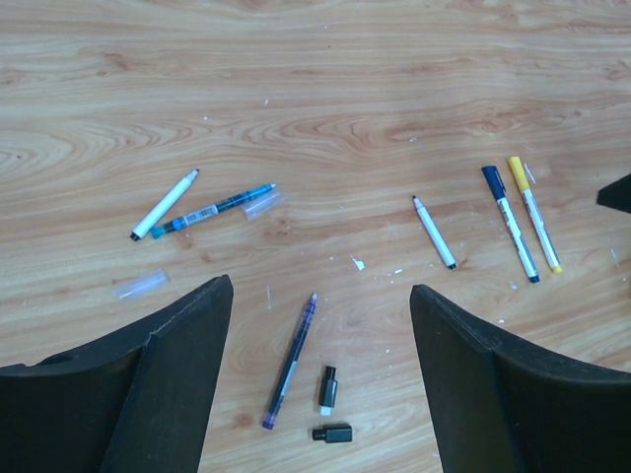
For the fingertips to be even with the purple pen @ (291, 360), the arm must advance 2.1 inches.
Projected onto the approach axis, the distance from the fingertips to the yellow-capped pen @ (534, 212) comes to 9.0 inches.
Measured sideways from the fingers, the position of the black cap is 0.4 inches to the right.
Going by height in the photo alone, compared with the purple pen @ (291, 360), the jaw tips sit higher.
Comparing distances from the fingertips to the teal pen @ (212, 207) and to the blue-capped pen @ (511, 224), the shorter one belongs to the teal pen.
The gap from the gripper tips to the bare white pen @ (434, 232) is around 11.0 inches.
